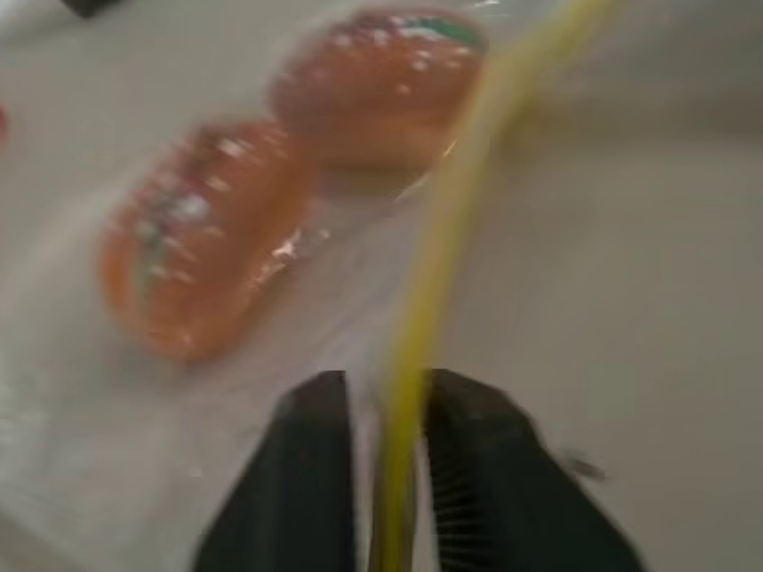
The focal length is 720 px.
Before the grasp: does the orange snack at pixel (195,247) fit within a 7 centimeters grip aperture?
Yep.
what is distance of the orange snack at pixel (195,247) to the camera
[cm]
Approx. 18.9 centimeters.
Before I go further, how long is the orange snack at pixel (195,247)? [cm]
Approx. 7.2 centimeters.
